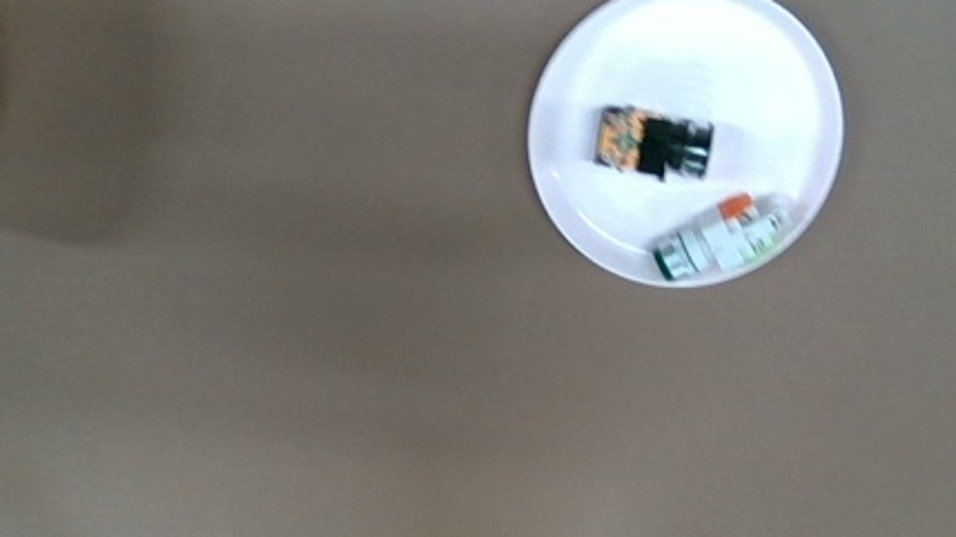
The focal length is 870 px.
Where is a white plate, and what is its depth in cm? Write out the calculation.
Position in the image: (685, 47)
Edges: (529, 133), (841, 133)
Size in the image = 841 − 529 = 312 px
Real size ≈ 18.6 cm
Distance = focal length × real size / size in the image = 870 × 18.6 / 312 = 51.9 cm
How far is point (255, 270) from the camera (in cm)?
60.5
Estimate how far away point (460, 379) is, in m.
0.620
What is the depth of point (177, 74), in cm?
55.6
